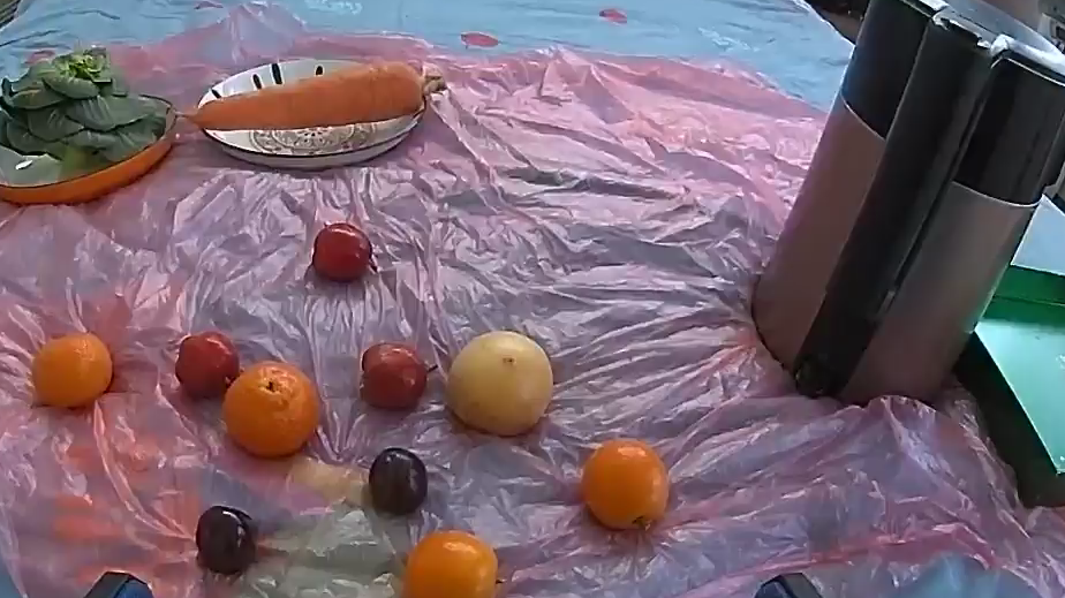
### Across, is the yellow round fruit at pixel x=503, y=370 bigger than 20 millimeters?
yes

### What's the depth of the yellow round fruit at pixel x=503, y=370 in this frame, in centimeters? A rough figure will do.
I'd say 33 centimeters.

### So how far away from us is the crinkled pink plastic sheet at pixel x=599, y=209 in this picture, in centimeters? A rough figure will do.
Approximately 46 centimeters.

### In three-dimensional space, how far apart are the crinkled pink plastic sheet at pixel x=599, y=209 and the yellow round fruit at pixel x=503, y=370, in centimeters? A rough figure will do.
They're about 19 centimeters apart.

